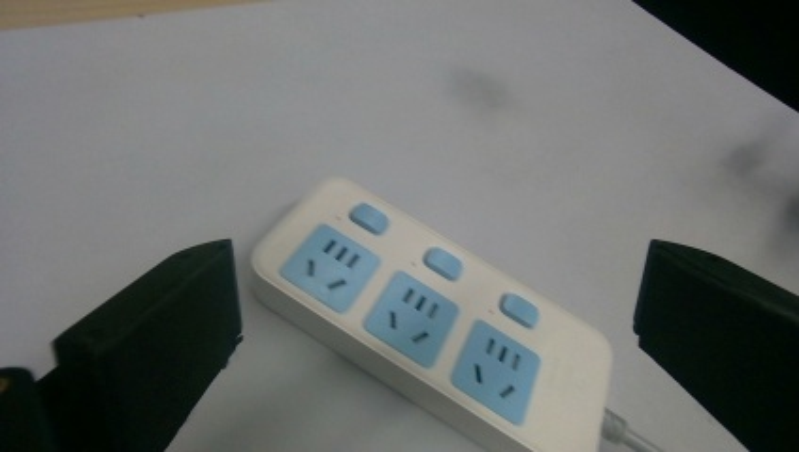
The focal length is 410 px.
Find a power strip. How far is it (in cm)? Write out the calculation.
Location: (428, 315)
Edge pixels: (281, 222), (598, 426)
Apparent size = √((598 − 281)² + (426 − 222)²) = 377 px
Physical size ≈ 16.4 cm
Distance from the camera = focal length × physical size ÷ apparent size = 410 × 16.4 ÷ 377 = 17.8 cm
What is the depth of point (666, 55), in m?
0.483
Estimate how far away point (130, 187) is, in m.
0.212
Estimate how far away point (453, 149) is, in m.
0.292
